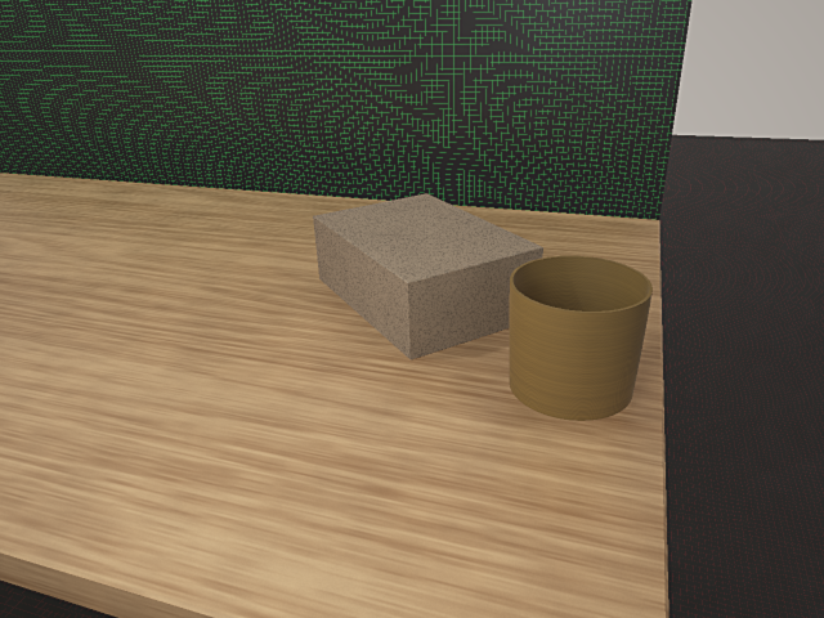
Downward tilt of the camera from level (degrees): 27
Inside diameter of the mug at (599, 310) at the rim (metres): 0.096
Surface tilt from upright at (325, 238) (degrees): 0
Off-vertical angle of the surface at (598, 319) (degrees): 1
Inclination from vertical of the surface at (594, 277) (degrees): 1
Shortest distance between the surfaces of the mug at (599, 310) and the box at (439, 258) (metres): 0.015
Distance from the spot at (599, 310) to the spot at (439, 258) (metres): 0.140
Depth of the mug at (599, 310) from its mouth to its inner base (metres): 0.086
